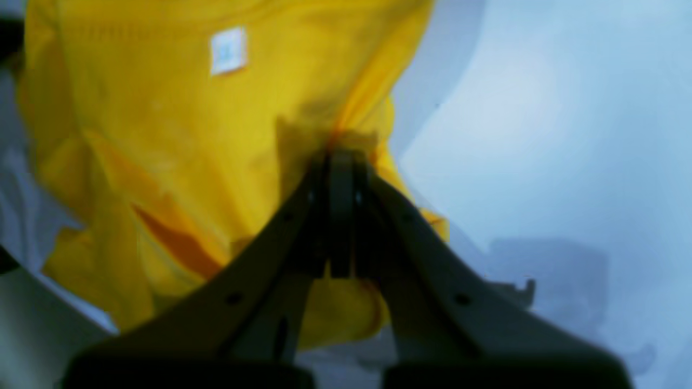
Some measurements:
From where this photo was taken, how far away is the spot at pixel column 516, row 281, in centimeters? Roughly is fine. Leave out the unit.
14
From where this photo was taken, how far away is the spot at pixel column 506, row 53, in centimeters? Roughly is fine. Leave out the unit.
12
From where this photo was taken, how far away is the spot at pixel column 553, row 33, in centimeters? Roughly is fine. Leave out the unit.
12
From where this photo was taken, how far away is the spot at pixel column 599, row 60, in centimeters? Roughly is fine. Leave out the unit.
12
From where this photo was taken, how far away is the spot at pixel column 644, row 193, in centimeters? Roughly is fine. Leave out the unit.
12
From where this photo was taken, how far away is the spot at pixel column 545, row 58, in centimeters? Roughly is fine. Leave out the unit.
12
